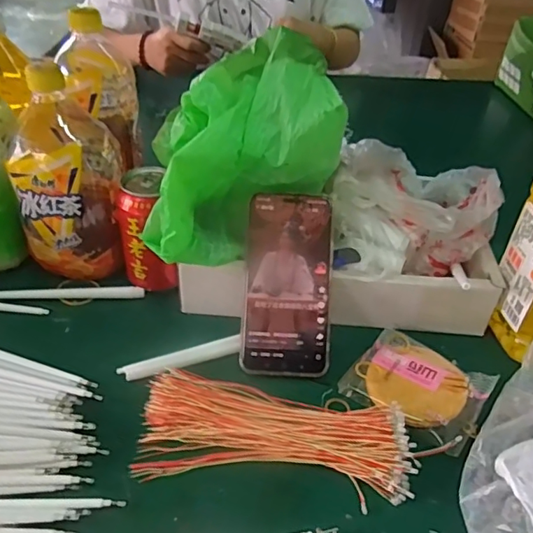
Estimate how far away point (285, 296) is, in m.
0.465
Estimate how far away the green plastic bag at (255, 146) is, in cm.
44.4
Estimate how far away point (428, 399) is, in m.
0.449
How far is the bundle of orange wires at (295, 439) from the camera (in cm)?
40.6
